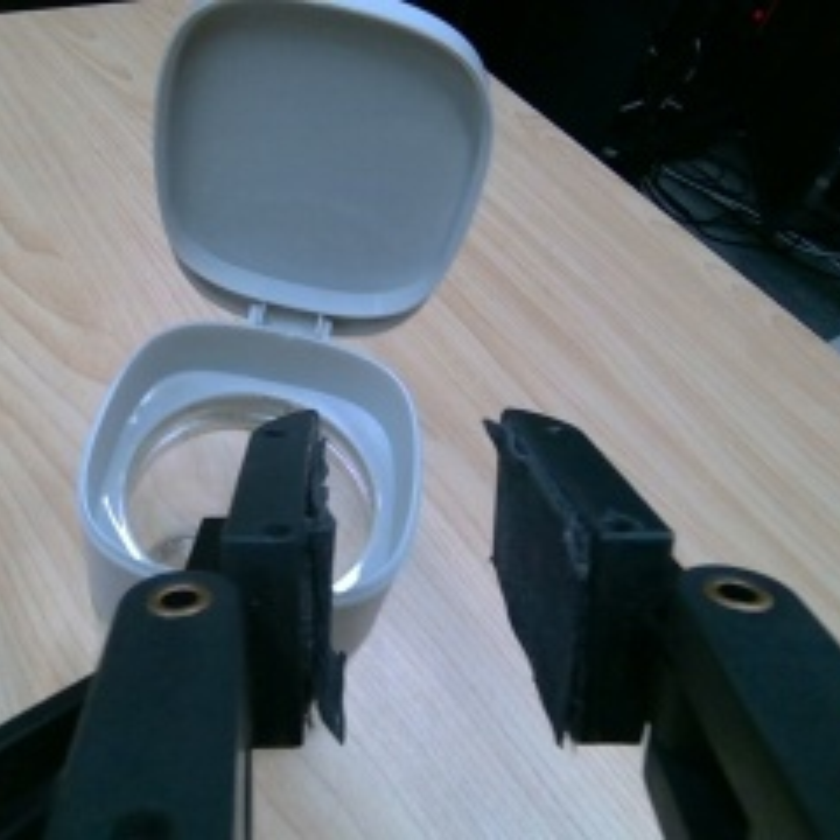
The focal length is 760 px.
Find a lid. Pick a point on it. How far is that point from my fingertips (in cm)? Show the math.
Where the fingertips would meet: pixel (405, 463), depth ~ 11.2 cm
Lid: pixel (323, 106), depth ~ 16.6 cm
Forward = object depth - fingertip depth = 16.6 - 11.2 = 5.4 cm
Right of the fingertips ~ -1.4 cm
Down from the fingertips ~ -7.5 cm
Distance = sqrt(forward**2 + right**2 + down**2) = sqrt(5.4**2 + (-1.4)**2 + (-7.5)**2) = 9.3 cm
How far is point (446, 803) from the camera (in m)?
0.232
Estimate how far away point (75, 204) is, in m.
0.371
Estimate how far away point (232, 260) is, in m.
0.194
